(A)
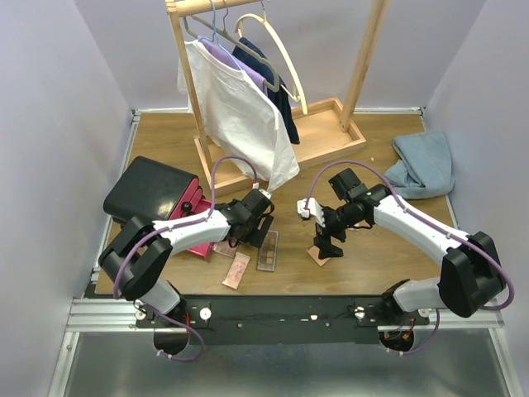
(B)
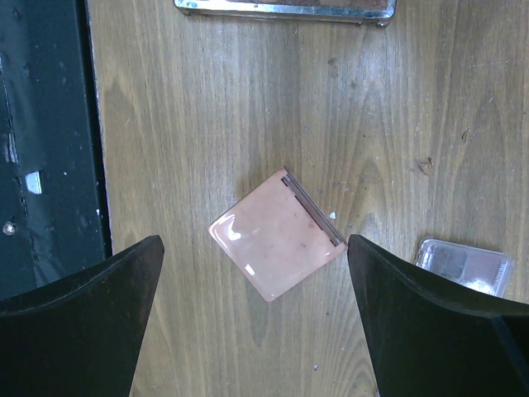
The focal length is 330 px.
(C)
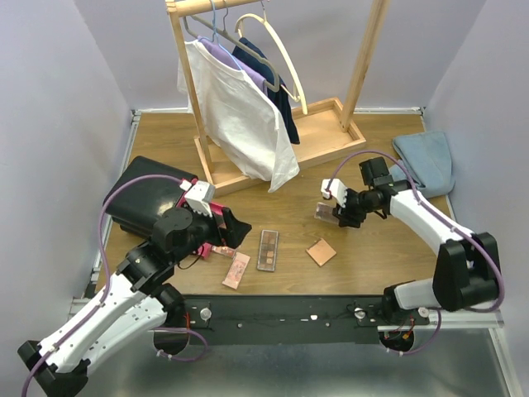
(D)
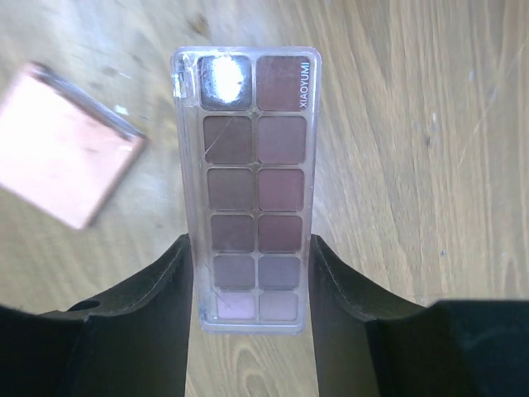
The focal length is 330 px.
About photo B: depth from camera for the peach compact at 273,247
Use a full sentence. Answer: The peach compact at 273,247 lies at roughly 21.3 centimetres from the camera.
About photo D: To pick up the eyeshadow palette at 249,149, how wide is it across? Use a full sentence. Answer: The width of the eyeshadow palette at 249,149 is 5.2 centimetres.
